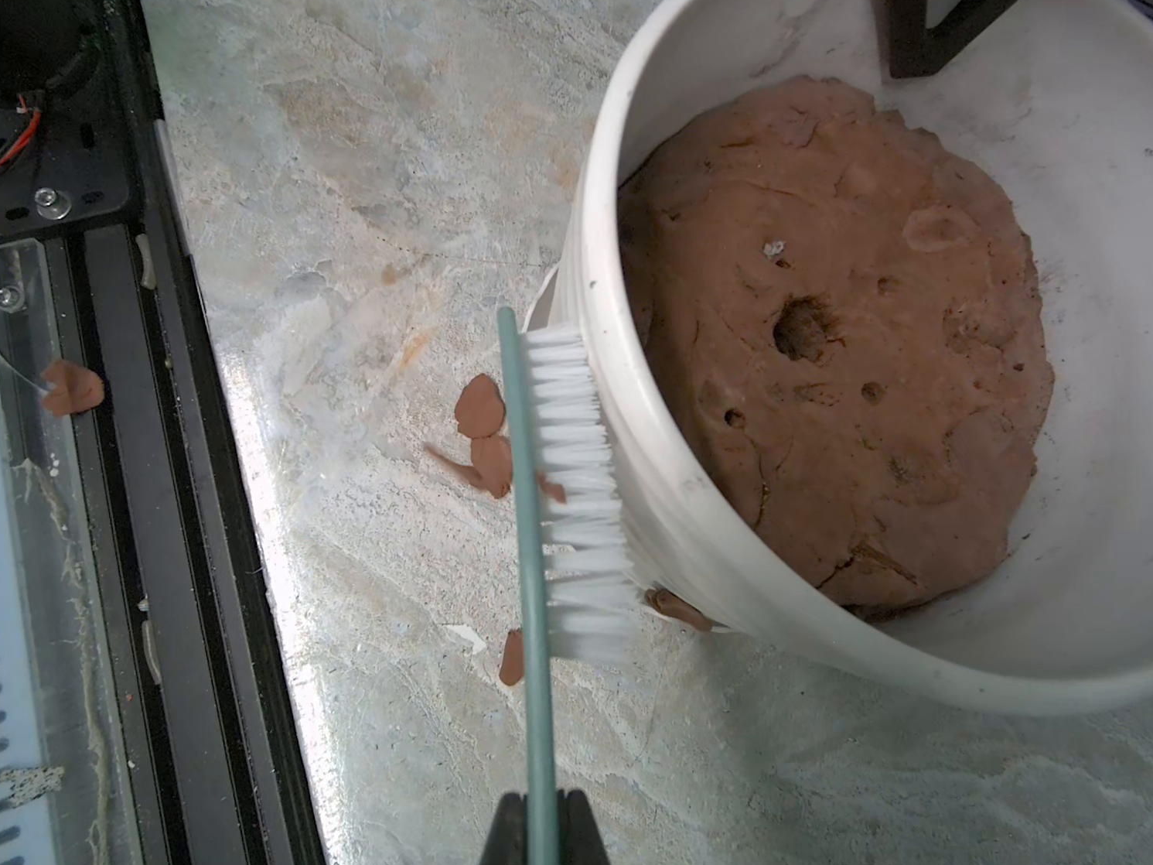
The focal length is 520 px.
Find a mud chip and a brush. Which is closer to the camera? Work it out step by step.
Mud chip: at (72, 386), depth ≈ 24.5 cm
Brush: at (573, 486), depth ≈ 10.2 cm
Comparison: 10.2 < 24.5
Answer: brush
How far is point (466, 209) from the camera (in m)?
0.278
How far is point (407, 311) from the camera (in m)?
0.269
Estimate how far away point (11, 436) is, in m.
0.240
